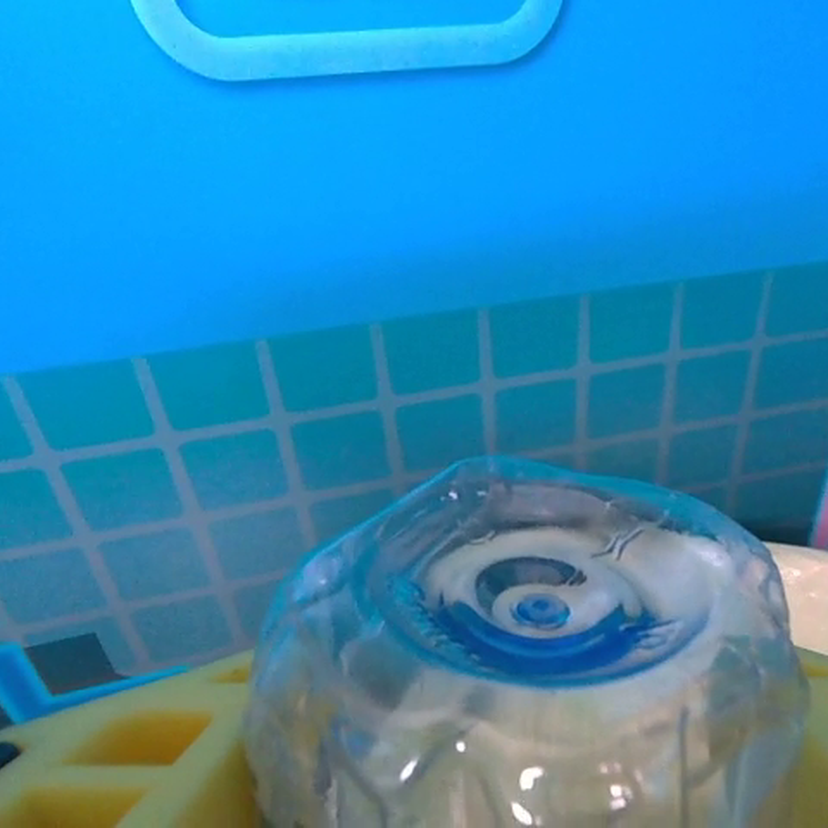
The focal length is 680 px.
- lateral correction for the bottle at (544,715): right: 0.2 cm
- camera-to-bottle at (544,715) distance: 5.7 cm
